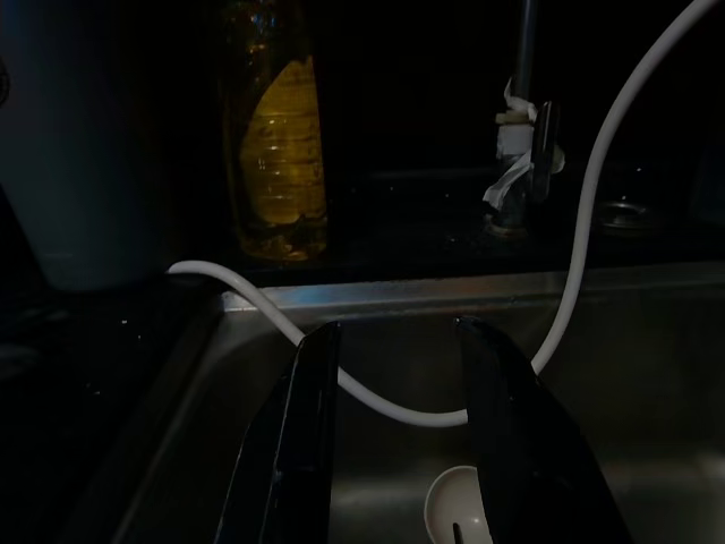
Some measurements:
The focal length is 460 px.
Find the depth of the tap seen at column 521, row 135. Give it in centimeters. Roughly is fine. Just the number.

37

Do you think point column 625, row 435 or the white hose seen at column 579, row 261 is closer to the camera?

white hose seen at column 579, row 261

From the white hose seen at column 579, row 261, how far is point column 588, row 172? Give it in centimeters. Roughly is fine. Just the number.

7

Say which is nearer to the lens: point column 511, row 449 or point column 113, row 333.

point column 511, row 449

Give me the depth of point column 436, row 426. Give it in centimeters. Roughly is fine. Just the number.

36

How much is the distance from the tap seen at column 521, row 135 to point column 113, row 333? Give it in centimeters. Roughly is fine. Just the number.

33

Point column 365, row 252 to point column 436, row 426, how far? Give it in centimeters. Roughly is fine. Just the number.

16

